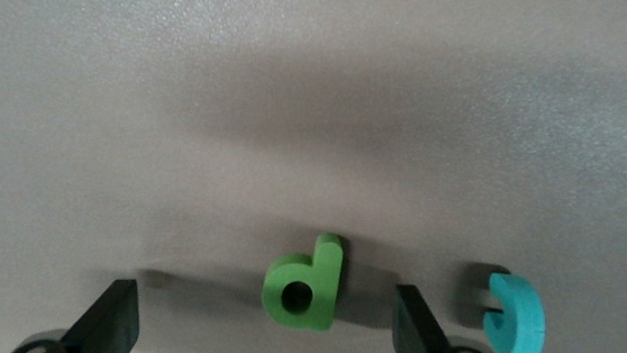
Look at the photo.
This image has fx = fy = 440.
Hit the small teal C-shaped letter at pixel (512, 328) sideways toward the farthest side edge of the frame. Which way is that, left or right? left
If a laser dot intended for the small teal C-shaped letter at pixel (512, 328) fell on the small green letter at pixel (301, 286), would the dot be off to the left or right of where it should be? left
